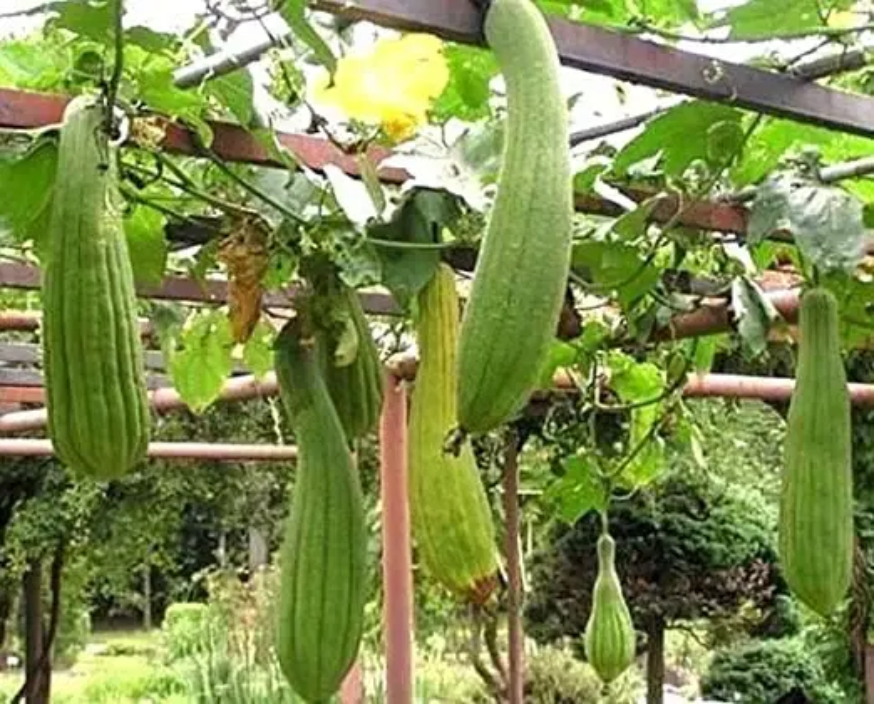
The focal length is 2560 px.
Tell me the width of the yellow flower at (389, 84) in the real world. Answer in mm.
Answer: 111 mm or so.
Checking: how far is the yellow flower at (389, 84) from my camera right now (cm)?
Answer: The camera is 205.3 cm from the yellow flower at (389, 84).
